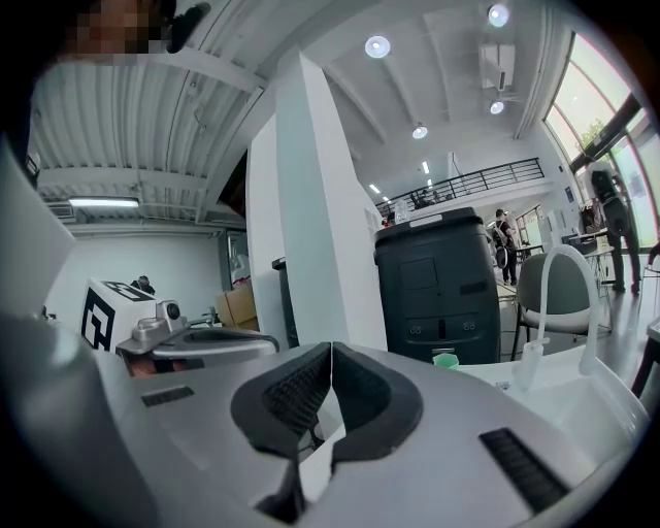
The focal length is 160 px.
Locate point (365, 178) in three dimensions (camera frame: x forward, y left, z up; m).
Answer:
(5.416, -1.266, 3.244)

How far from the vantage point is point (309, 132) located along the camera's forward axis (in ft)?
1.348

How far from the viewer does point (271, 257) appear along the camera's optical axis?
48.24 inches

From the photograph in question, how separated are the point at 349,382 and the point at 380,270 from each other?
67.4cm

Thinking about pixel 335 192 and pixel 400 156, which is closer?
pixel 335 192

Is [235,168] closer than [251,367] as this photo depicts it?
No

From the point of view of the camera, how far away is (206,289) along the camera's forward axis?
9.144 feet

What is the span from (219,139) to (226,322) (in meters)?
1.859

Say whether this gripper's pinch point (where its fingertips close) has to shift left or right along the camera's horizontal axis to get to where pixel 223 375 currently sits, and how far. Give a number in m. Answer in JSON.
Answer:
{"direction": "left", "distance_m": 0.037}

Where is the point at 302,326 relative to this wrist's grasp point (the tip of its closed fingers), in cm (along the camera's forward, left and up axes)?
(35.5, 8.5, -14.2)

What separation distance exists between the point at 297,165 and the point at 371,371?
545 mm

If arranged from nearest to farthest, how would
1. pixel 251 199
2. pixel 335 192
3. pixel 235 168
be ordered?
pixel 335 192, pixel 251 199, pixel 235 168

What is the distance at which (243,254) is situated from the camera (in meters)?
1.932

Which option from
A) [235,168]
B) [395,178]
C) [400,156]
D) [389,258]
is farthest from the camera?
[395,178]

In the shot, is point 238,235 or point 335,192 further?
point 238,235

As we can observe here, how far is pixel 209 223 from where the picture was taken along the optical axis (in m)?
2.622

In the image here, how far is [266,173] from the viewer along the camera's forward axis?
1.287 m

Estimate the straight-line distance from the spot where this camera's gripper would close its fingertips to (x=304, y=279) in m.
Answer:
0.342

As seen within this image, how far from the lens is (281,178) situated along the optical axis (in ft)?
1.636

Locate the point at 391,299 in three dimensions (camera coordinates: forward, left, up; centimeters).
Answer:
(68.3, -27.3, -16.4)

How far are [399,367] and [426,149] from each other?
649.5 cm

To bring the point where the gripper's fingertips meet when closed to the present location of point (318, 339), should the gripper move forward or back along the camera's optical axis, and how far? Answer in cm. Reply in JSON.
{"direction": "forward", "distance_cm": 31.6}

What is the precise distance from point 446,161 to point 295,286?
6.755 m

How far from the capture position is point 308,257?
42.5 centimetres

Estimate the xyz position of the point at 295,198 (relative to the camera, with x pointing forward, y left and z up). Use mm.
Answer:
(453, 114, 203)

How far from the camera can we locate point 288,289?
1.022 m

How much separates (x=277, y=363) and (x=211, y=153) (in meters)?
2.321
